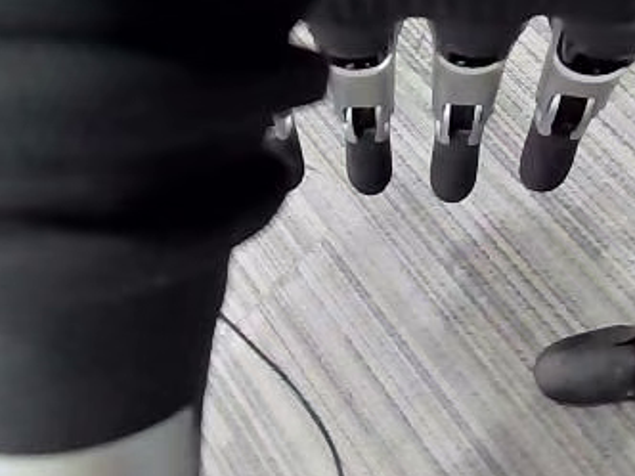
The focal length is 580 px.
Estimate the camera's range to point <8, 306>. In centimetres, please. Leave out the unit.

6.3

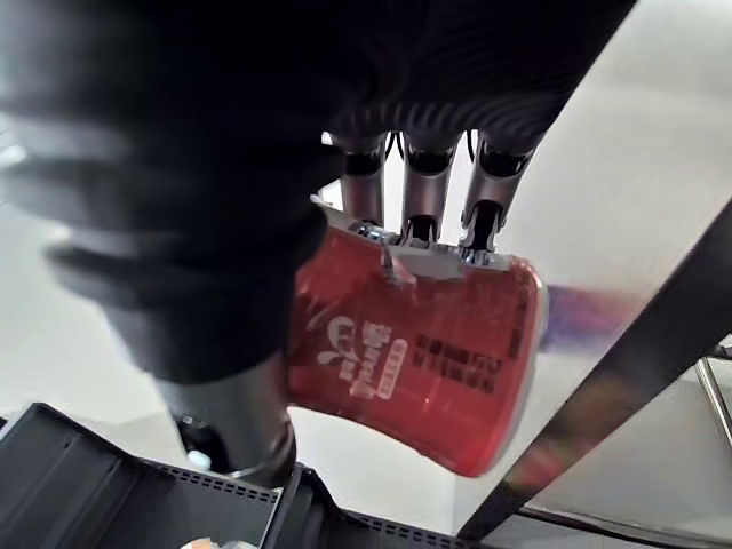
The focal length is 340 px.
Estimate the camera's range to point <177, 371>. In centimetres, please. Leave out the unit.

6.8

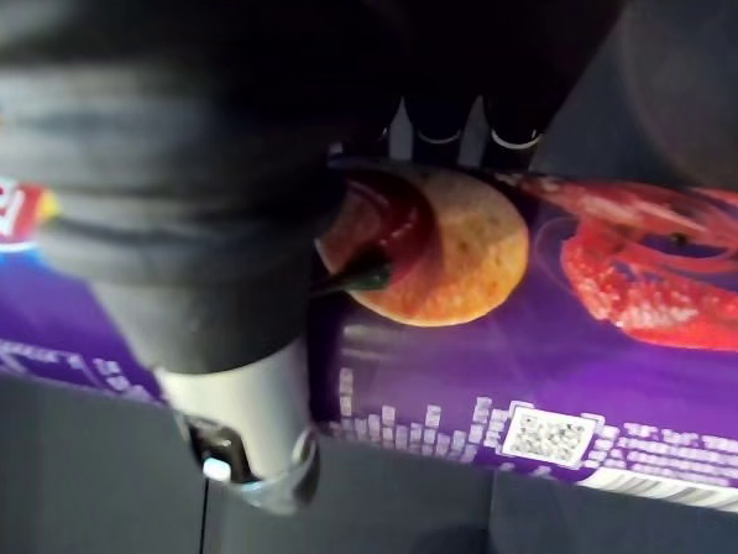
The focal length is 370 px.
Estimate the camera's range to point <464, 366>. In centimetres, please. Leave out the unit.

7.4

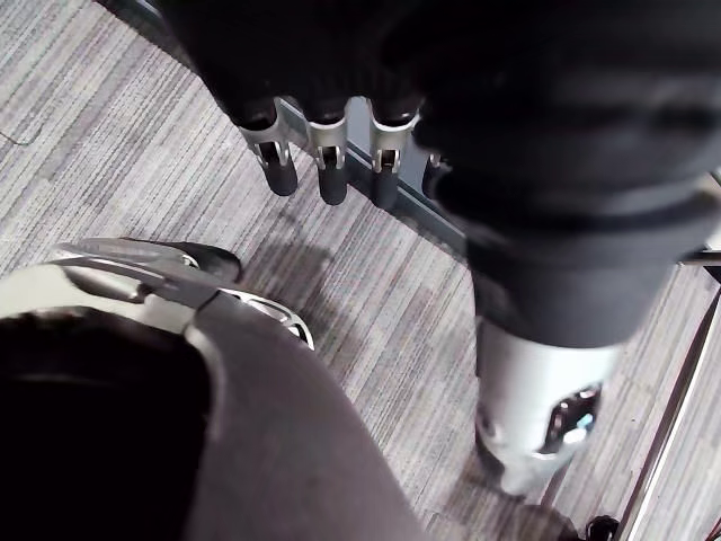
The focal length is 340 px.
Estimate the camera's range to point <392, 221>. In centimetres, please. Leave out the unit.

60.8

